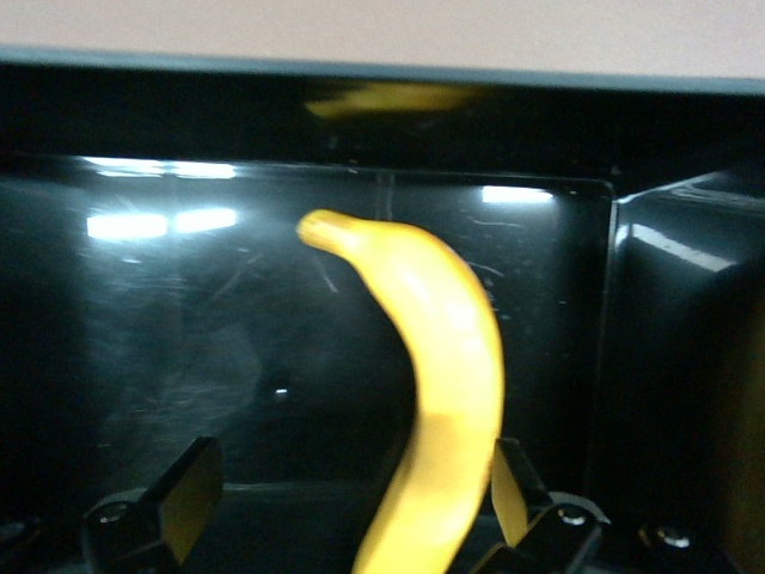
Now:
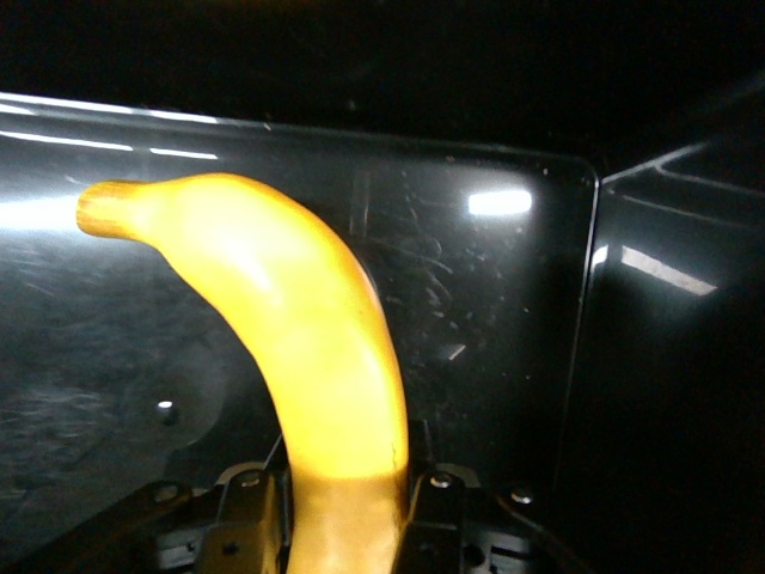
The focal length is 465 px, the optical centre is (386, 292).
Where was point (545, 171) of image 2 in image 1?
[573, 192]
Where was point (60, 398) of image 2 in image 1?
[202, 390]
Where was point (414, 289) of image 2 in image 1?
hidden
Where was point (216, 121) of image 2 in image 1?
[309, 167]
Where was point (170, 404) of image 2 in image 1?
[286, 390]
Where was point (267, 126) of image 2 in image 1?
[352, 170]
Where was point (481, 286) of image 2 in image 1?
[525, 285]
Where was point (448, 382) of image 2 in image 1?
hidden
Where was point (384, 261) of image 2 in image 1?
hidden
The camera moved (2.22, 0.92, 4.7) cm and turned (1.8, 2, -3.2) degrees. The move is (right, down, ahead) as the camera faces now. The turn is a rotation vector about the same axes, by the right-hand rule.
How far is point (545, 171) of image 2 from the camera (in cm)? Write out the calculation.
Match in image 1: (573, 192)
Lens distortion: small
Without the rotation = (573, 192) rotated by (-1.8, -2, 3.2) degrees = (558, 218)
Shift in y = 218 - 171 = 47 px
Pixels from centre = 218 - 292 = -74 px
Depth = (focal length × move down - pixels from centre × move ahead) / shift = (465 × 0.92 - (-74) × 4.7) / 47 = (427.8 - (-347.8)) / 47 = 775.6 / 47 = 16.5 cm
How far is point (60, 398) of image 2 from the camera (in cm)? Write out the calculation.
Match in image 1: (202, 390)
Lens distortion: small
Without the rotation = (202, 390) rotated by (-1.8, -2, 3.2) degrees = (176, 396)
Shift in x = 176 - 60 = 116 px
Pixels from centre = 176 - 386 = -210 px
Depth = (focal length × move right - pixels from centre × move ahead) / shift = (465 × 2.22 - (-210) × 4.7) / 116 = (1032.3 - (-987)) / 116 = 2019.3 / 116 = 17.4 cm
